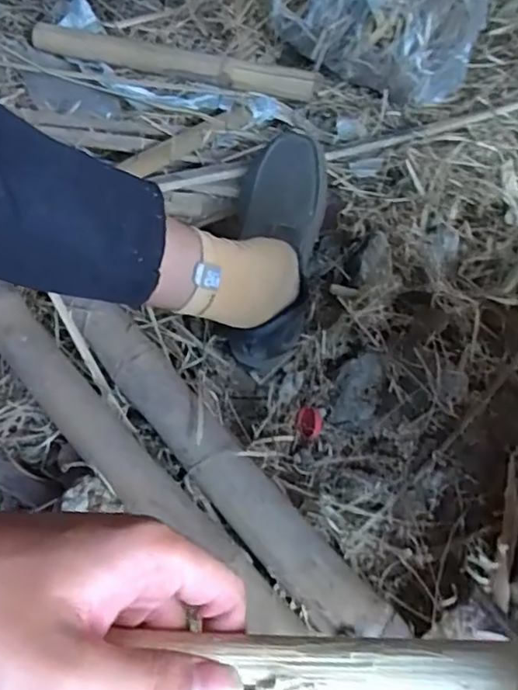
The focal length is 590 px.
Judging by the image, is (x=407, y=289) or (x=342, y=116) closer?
(x=407, y=289)

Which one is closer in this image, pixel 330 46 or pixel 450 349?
pixel 450 349

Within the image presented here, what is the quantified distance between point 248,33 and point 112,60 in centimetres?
21.8

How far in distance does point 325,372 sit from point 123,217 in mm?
283

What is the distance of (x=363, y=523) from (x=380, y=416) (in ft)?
0.384

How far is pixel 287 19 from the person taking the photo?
0.836 metres

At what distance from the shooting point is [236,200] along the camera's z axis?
0.721m

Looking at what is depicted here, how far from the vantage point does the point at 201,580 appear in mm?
234

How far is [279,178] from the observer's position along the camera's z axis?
666 millimetres

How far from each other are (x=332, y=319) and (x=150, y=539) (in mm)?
457

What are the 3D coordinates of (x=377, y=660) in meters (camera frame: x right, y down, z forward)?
(0.042, 0.112, 0.232)

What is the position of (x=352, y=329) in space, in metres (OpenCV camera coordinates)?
(0.102, -0.020, 0.656)

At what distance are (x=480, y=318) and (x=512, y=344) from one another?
44mm

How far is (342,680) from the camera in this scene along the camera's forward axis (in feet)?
0.755

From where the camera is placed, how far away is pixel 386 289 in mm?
672

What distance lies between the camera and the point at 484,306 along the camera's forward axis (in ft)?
2.312

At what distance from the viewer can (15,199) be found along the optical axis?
1.403ft

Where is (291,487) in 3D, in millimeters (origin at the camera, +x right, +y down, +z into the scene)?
(30, 130, 579)

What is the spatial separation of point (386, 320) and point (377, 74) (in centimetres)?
39.6

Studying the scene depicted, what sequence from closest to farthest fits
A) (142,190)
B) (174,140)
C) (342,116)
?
(142,190)
(174,140)
(342,116)

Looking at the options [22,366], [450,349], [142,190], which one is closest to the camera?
[142,190]

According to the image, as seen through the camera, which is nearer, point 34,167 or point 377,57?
point 34,167

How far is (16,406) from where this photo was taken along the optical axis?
581 millimetres
